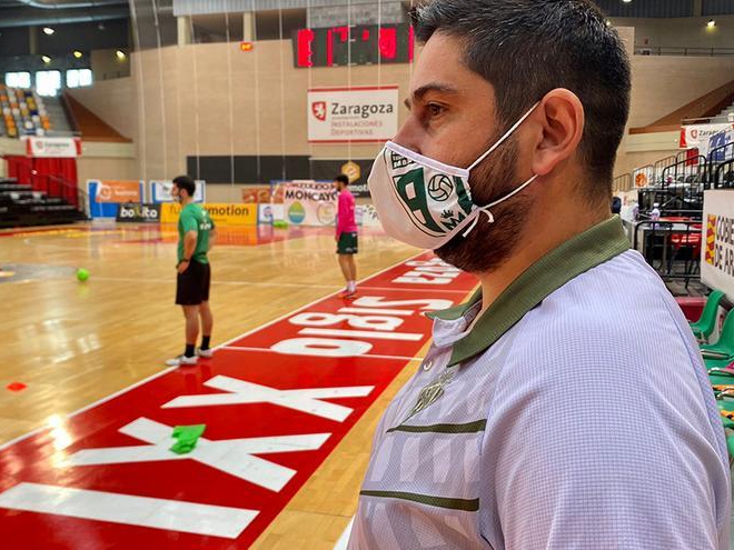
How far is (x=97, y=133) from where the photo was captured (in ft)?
119

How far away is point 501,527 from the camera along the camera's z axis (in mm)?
770

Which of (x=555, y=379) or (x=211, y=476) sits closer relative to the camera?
(x=555, y=379)

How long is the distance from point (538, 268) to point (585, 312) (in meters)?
0.14

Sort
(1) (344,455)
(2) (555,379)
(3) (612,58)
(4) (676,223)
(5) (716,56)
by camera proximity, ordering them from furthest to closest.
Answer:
(5) (716,56) > (4) (676,223) > (1) (344,455) > (3) (612,58) > (2) (555,379)

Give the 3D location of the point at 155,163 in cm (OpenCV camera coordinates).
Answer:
(-952, -499, 3182)

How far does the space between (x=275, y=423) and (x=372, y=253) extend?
40.4ft

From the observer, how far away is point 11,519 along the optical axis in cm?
372

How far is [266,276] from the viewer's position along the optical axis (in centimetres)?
1343

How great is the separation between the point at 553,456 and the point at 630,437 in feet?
0.23

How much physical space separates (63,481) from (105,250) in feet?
49.5

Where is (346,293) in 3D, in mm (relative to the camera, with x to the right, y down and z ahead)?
(-323, 294, 11136)

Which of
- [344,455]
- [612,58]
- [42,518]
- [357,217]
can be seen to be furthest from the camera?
[357,217]

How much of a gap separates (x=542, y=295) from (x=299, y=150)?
97.6 feet

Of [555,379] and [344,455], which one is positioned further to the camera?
[344,455]

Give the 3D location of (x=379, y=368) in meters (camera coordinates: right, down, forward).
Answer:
(0.12, 0.90, 6.88)

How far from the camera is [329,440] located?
16.2 feet

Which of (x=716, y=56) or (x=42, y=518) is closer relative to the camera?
(x=42, y=518)

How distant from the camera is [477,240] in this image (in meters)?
1.04

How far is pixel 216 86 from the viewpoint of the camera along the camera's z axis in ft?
100

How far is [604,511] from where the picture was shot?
65 cm

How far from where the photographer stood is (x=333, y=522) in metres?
3.72

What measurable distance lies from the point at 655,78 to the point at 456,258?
34.5 meters
